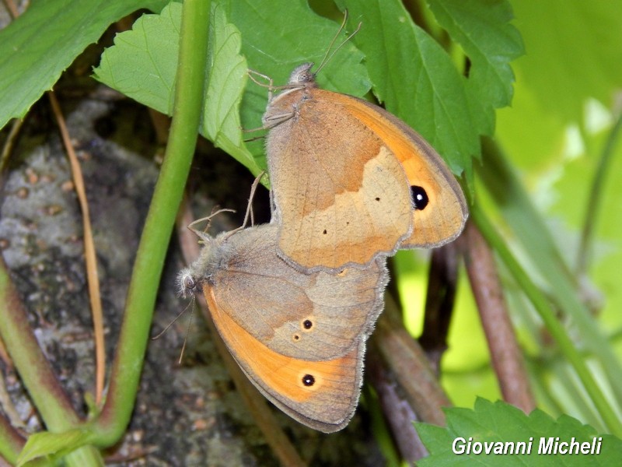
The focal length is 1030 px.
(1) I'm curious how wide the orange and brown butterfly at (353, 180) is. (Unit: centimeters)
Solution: Somewhere near 2.5 centimeters.
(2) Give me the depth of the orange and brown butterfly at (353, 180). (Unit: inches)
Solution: I'd say 4.6 inches.
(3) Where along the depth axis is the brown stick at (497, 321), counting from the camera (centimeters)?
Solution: The brown stick at (497, 321) sits about 14.8 centimeters away.
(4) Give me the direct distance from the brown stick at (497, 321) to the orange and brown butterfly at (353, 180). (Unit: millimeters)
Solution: Approximately 42 millimeters.
